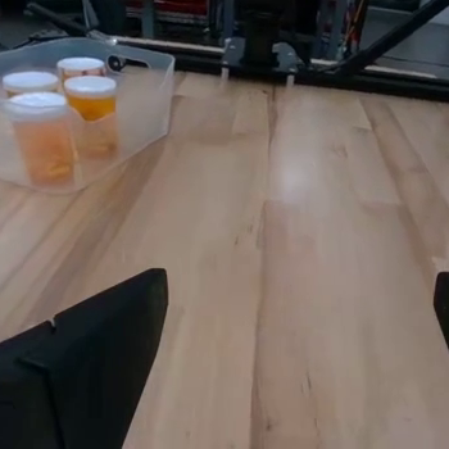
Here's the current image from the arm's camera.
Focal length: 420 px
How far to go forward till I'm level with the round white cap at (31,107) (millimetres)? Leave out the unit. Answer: 238
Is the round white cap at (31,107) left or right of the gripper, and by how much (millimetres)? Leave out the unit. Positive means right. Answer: -201
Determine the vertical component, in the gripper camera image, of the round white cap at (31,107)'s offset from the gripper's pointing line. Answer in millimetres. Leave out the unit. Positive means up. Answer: 30
